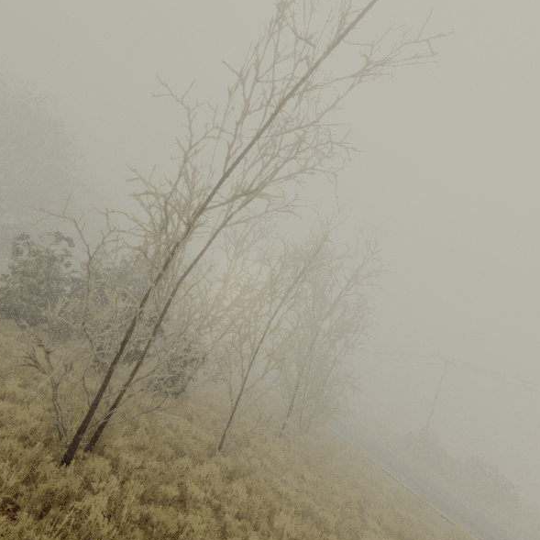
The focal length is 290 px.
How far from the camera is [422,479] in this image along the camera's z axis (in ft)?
70.0

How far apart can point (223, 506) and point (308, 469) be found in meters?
6.99

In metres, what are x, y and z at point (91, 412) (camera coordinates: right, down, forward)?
(-4.01, 3.20, 6.46)

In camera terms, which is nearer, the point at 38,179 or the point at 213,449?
the point at 213,449

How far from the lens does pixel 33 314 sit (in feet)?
44.4

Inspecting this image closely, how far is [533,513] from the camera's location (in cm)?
2567

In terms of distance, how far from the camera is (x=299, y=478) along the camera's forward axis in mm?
11062

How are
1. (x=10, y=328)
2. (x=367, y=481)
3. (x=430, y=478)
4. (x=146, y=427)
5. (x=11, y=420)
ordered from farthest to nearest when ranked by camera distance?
(x=430, y=478) → (x=367, y=481) → (x=10, y=328) → (x=146, y=427) → (x=11, y=420)

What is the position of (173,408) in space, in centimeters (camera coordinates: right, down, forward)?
(-404, 581, 1212)

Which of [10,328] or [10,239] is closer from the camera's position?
[10,328]

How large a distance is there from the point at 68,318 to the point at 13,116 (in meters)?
25.4

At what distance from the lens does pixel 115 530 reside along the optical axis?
5193mm

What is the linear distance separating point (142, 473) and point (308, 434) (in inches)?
564

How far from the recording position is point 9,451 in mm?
5683

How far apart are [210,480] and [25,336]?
33.3 ft

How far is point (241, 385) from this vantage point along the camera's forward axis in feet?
36.1

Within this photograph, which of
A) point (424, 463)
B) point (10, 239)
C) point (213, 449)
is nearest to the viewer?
point (213, 449)

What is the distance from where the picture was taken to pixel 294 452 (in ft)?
46.7

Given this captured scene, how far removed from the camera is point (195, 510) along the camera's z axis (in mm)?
6714

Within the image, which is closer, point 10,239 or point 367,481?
point 367,481
